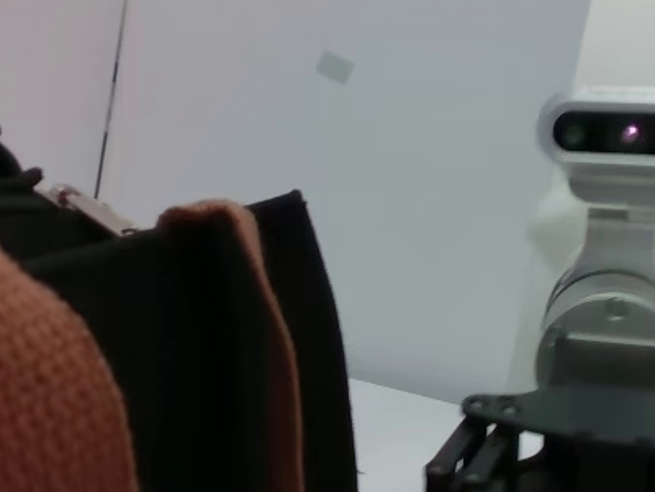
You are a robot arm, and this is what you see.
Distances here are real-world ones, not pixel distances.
Prompt: Determine the distance from the spot at pixel <460, 69> to the spot at pixel <113, 143>. Tell me briefly.
Response: roughly 300mm

Prompt: Let me know the depth of the spot at pixel <113, 143>. Tell me briefly.
Response: Its depth is about 860mm.

Prompt: How much distance separates the camera from the spot at pixel <480, 120>? Tell me briefly.
Response: The depth is 807mm.

Prompt: Distance of the spot at pixel <190, 151> from the lens? Tell me briefly.
Response: I'd estimate 845mm.

Prompt: What's the depth of the spot at pixel <433, 263> in this frame? Tell me briefly.
Response: 829mm, roughly.

